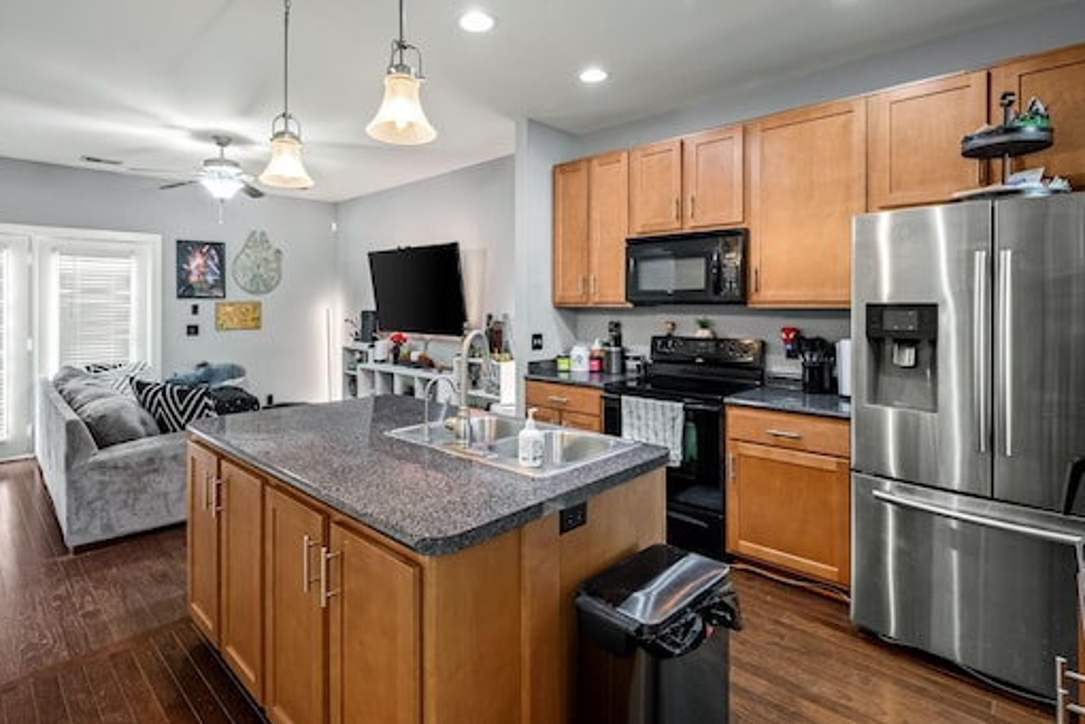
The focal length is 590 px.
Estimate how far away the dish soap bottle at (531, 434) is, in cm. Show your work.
Edge pixels: (531, 408), (531, 468)
True size ≈ 18.2 cm
Size in pixels = 468 − 408 = 60 px
Distance = focal length × true size / size in pixels = 590 × 18.2 / 60 = 179.0 cm
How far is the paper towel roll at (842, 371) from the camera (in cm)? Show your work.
Edge pixels: (843, 338), (843, 397)
True size ≈ 30.2 cm
Size in pixels = 397 − 338 = 59 px
Distance = focal length × true size / size in pixels = 590 × 30.2 / 59 = 302.0 cm
